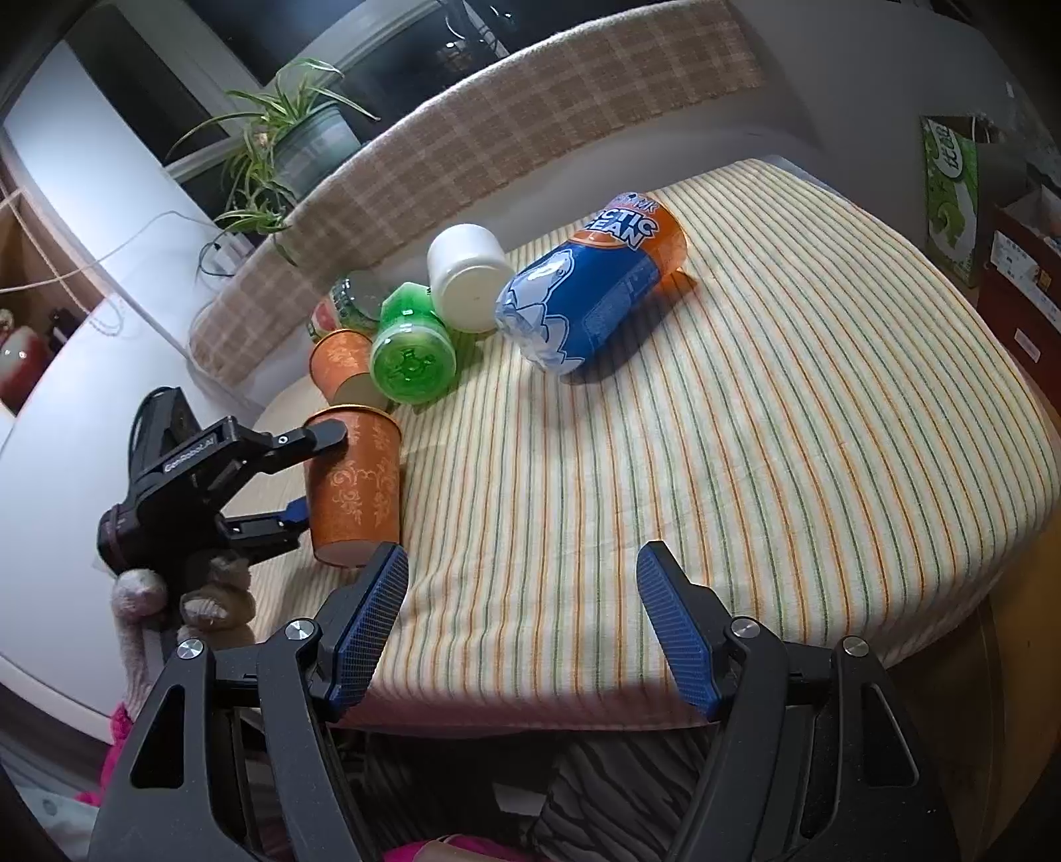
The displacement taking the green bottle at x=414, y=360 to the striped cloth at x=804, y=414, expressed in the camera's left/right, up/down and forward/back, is 20.7 cm right, 4.6 cm down and 13.2 cm back.
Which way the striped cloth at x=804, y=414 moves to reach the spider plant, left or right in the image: left.
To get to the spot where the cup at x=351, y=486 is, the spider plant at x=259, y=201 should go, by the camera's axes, 22.3 cm right, 31.5 cm down and 14.0 cm back.
